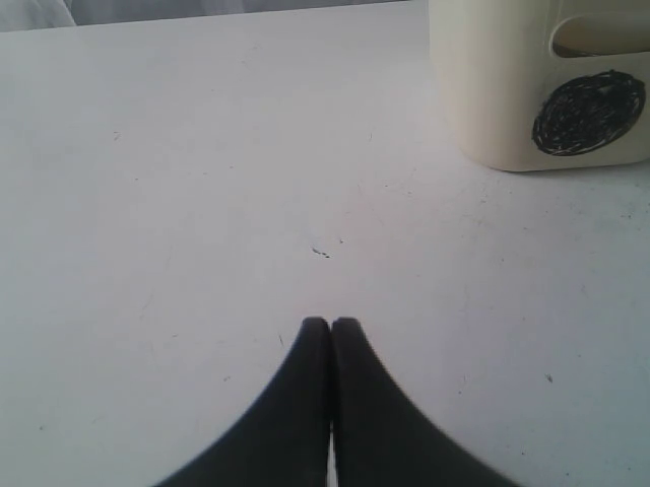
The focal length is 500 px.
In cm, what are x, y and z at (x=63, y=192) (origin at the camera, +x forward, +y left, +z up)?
(39.9, 20.6, 2.3)

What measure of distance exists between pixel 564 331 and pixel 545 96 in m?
0.142

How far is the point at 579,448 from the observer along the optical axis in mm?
219

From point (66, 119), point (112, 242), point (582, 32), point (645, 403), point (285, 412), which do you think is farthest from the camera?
point (66, 119)

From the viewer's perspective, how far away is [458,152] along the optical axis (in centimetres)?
39.2

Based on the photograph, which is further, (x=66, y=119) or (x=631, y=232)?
(x=66, y=119)

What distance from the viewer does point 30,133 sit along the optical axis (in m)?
0.477

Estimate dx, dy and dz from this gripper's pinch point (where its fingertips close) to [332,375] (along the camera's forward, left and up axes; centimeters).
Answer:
(-2.8, 0.0, 0.4)

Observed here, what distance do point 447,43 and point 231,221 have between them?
0.698 ft

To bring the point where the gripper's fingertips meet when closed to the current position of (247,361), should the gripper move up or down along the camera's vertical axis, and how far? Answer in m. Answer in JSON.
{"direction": "down", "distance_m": 0.043}

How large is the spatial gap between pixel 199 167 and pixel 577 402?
30.6 cm

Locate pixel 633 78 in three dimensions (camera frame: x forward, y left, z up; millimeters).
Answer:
(298, -183, 84)

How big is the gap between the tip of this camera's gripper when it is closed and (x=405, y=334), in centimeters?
15.9

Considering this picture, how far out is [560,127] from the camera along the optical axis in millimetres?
325

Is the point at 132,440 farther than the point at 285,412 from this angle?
Yes

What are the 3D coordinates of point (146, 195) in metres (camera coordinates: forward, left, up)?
(0.386, 0.136, 0.020)

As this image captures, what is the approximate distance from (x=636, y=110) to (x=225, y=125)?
31.6 centimetres

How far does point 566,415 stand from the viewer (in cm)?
23.1

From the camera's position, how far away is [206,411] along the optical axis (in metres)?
0.246

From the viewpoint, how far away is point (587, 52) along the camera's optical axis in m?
0.292

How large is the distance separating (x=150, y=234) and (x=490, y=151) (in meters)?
0.246

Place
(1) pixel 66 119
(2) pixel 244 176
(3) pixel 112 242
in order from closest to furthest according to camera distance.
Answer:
1. (3) pixel 112 242
2. (2) pixel 244 176
3. (1) pixel 66 119

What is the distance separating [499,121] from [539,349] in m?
0.152

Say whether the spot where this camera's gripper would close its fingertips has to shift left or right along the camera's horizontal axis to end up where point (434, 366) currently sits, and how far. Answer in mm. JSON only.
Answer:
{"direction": "right", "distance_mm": 54}

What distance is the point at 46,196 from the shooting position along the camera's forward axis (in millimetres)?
397

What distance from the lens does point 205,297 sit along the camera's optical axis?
30.2 cm

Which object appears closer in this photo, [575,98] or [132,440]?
[132,440]
